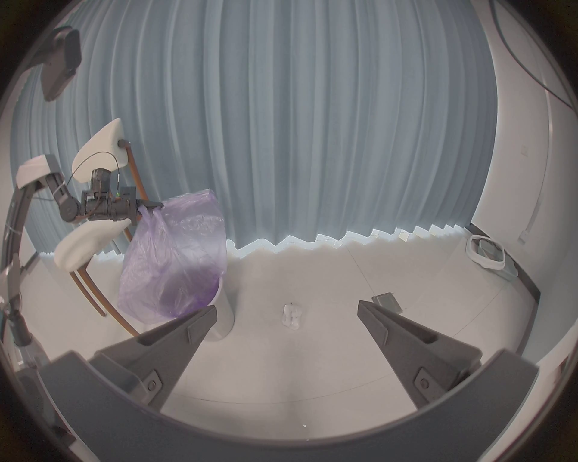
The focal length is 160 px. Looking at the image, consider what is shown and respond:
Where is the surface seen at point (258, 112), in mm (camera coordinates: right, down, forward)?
(-128, -505, 558)

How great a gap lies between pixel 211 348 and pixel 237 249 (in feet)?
1.807

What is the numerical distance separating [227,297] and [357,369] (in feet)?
1.910

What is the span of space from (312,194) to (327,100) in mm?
430

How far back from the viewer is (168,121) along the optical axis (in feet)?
1.641

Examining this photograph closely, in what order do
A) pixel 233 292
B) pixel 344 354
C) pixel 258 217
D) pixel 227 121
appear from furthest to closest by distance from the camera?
1. pixel 258 217
2. pixel 233 292
3. pixel 227 121
4. pixel 344 354

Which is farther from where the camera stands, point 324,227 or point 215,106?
point 324,227

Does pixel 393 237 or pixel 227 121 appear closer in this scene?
pixel 227 121

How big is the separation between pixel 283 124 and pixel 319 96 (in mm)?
189

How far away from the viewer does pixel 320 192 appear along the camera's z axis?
75.1 centimetres

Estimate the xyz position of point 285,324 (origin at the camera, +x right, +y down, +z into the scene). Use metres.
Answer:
(-0.012, 0.349, 0.537)

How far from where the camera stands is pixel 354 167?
2.251ft

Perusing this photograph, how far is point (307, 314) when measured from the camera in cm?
57.1

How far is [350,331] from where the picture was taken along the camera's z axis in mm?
496

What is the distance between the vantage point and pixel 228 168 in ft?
2.090

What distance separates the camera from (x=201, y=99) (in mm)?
491

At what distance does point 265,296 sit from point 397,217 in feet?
2.878

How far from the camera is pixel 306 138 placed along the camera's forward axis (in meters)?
0.622

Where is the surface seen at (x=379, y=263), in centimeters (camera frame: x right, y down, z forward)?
(48.3, 17.2, 75.1)

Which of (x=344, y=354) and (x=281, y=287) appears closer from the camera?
(x=344, y=354)

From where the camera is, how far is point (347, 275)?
2.333ft

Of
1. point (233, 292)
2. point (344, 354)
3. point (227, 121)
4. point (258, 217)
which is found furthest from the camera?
point (258, 217)

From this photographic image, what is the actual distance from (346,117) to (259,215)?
65.0 cm
